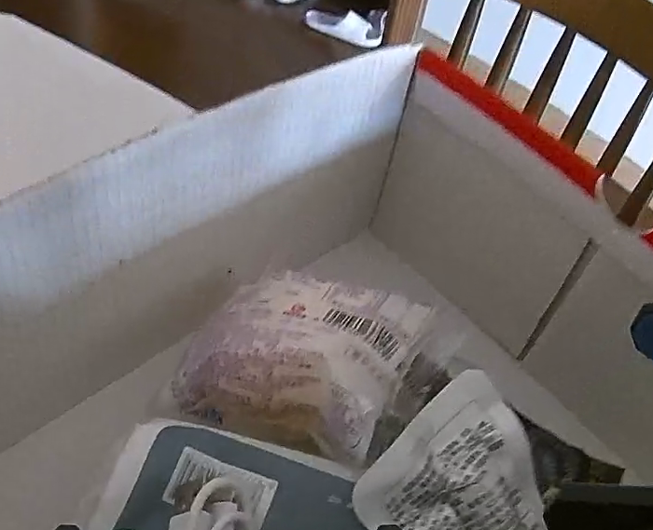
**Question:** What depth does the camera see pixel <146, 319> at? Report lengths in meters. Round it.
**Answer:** 0.26 m

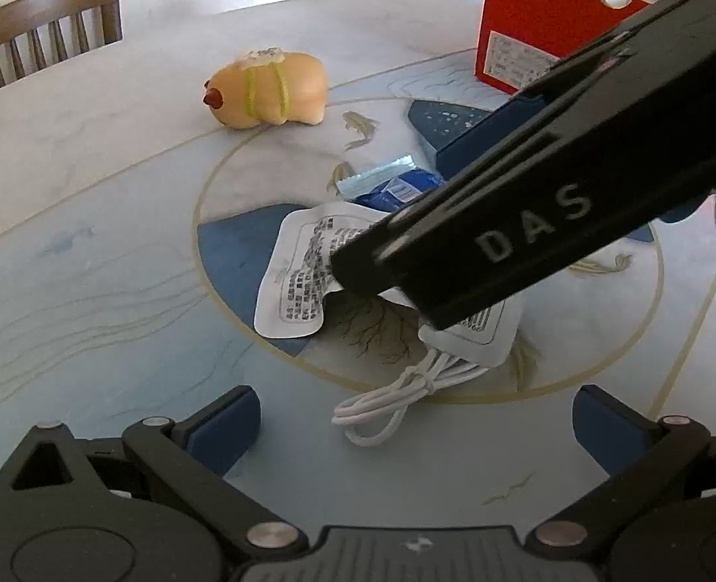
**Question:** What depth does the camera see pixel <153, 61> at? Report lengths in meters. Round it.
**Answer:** 0.40 m

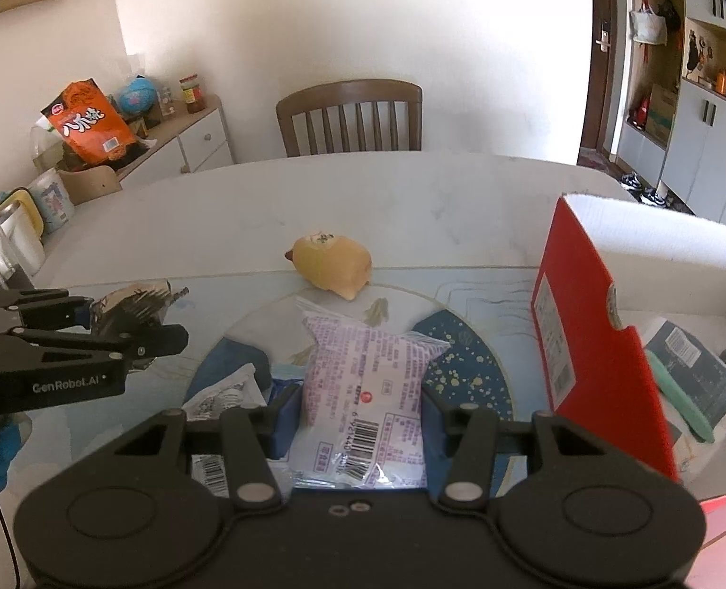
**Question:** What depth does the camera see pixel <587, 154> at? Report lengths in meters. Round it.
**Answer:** 2.31 m

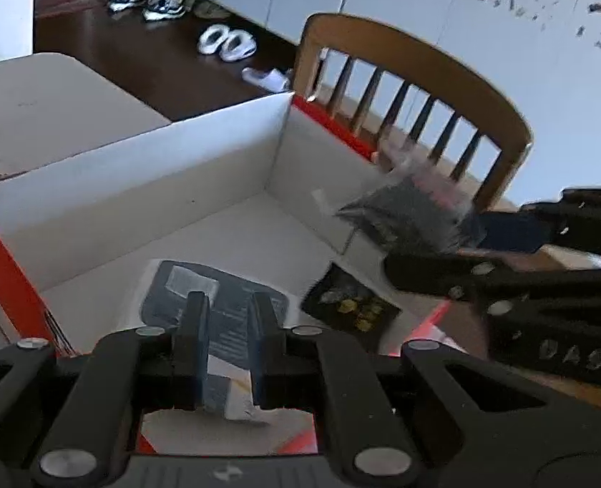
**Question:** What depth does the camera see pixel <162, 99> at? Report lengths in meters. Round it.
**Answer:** 1.93 m

